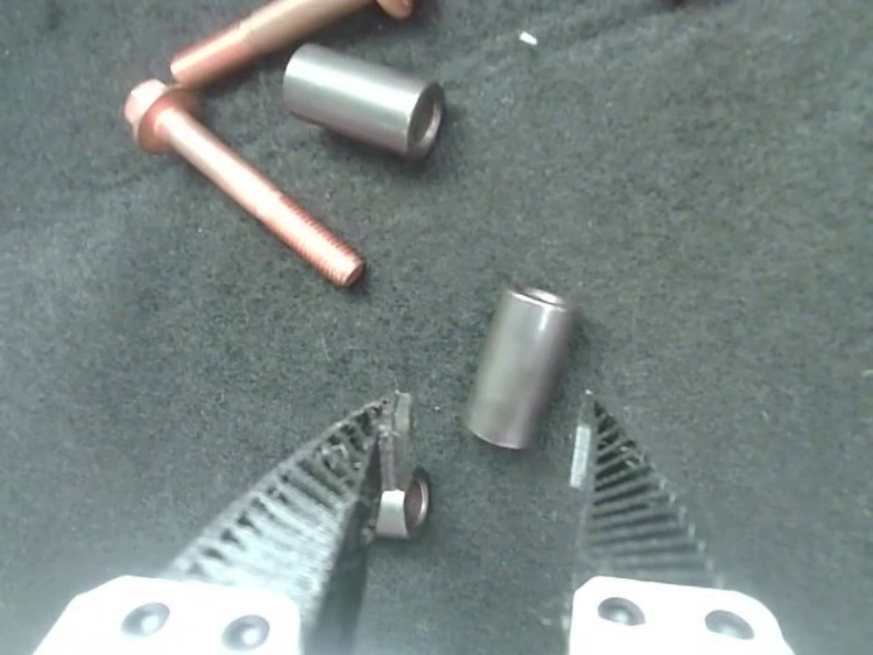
If the copper bolt seen at 158,109 were pushed a little toward the left edge of the frame, would it get farther from the centre?
(A) yes (B) no
A

If this photo were printed on thin paper and viewed from the back against a light, which side would the copper bolt seen at 158,109 be on, left or right?
(A) left (B) right
B

